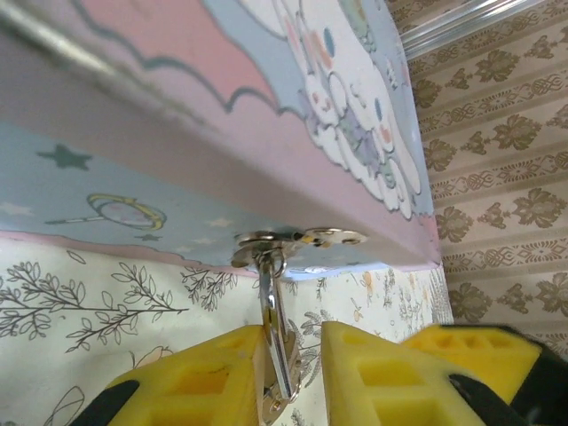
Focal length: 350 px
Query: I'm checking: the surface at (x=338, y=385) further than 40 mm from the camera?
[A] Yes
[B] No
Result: [A]
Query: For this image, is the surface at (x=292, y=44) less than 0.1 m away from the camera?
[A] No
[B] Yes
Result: [B]
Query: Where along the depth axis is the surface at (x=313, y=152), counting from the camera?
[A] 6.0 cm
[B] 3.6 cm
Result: [A]
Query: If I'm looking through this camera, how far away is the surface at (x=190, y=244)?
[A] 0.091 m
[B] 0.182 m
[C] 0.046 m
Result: [A]
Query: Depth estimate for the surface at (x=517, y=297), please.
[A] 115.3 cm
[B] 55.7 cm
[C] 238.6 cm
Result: [B]
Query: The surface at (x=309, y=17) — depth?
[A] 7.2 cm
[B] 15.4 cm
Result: [A]
